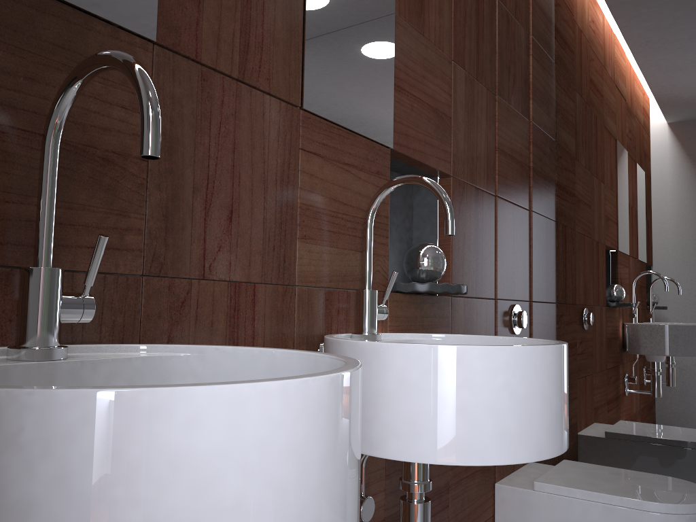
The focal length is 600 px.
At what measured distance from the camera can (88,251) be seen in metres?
0.73

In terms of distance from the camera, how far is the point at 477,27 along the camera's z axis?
177 centimetres

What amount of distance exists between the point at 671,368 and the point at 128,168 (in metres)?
1.98

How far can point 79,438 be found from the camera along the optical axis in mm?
336

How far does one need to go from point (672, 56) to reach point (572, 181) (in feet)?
1.78

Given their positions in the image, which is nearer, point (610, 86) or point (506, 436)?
point (506, 436)

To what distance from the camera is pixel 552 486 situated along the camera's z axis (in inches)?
66.3

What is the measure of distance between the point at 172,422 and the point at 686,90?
7.57 ft

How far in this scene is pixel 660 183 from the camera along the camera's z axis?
215cm

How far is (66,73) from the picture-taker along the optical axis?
717mm

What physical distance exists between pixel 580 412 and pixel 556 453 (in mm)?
1482

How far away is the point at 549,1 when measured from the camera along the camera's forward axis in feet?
7.74

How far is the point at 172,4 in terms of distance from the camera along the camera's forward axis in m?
0.85

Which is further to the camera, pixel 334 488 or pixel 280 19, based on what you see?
pixel 280 19

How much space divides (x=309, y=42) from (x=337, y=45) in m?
0.09

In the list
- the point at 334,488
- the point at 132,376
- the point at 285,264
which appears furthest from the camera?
the point at 285,264

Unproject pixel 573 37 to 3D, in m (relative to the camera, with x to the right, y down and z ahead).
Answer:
(0.89, -0.88, 2.37)

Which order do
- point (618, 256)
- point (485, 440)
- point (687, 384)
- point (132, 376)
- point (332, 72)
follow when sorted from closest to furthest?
point (132, 376) → point (485, 440) → point (332, 72) → point (687, 384) → point (618, 256)

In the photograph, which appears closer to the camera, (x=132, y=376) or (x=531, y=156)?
(x=132, y=376)

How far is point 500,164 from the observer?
1.89m

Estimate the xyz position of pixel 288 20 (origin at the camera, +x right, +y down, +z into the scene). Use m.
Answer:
(-0.10, -0.42, 1.06)

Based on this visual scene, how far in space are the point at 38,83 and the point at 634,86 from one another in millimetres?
2135

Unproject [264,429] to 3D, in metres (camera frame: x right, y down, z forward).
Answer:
(-0.05, 0.11, 0.39)
